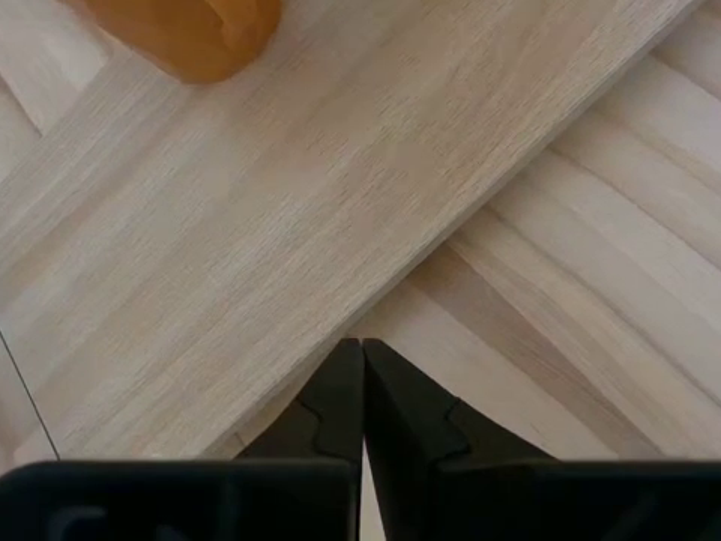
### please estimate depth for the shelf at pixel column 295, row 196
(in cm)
About 20.7 cm.

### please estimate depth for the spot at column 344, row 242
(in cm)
About 19.7 cm.

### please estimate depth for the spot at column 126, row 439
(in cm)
About 20.6 cm.

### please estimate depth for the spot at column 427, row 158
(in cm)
About 19.4 cm.

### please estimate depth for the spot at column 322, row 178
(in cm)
About 20.6 cm.

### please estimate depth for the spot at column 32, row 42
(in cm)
About 35.3 cm.

